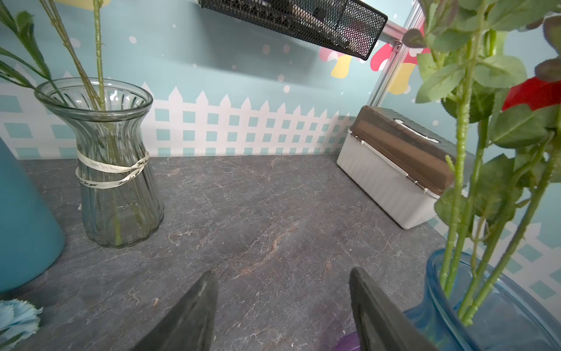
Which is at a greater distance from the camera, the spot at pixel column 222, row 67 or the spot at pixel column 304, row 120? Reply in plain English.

Between the spot at pixel column 222, row 67 and the spot at pixel column 304, row 120, the more distant from the lens is the spot at pixel column 304, row 120.

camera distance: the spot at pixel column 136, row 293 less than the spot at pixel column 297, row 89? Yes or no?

yes

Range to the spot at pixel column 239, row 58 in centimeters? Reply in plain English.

In camera coordinates, the spot at pixel column 239, row 58 has a depth of 49.7 centimetres.

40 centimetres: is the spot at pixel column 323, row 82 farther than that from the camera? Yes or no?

yes

